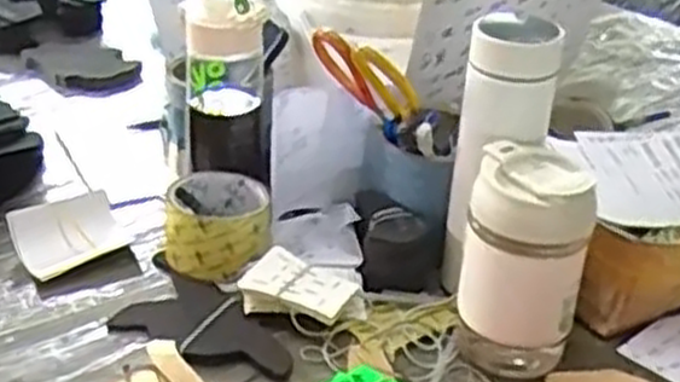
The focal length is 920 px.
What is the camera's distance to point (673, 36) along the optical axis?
1.269 m

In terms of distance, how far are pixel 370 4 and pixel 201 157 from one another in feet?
0.678

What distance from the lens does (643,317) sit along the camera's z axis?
0.736 meters

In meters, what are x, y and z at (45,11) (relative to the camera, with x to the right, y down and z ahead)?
(-0.397, -0.242, 1.214)

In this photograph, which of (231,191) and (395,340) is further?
(231,191)

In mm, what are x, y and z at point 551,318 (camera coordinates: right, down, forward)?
(147, 89, 660)

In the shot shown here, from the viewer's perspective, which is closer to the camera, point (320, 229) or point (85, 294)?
point (85, 294)

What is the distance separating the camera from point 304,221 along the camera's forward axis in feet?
2.746

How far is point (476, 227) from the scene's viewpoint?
2.147 feet

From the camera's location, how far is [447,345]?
0.701 m

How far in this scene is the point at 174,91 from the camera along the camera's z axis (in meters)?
0.872

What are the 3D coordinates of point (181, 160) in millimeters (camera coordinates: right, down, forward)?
(-154, -30, 889)

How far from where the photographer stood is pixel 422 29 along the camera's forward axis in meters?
0.782

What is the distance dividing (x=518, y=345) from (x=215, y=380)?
0.217 metres

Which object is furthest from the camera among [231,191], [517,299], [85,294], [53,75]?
[53,75]

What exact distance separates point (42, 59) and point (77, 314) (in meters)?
0.536

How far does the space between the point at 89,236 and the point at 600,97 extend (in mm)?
511

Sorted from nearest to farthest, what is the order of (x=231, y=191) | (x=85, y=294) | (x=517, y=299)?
1. (x=517, y=299)
2. (x=85, y=294)
3. (x=231, y=191)

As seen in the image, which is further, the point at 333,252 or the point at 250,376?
the point at 333,252

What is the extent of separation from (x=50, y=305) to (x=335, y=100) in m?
0.287

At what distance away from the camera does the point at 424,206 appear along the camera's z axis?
0.762 m

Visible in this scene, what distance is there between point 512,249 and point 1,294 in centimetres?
40.3

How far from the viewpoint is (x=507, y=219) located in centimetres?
63.2
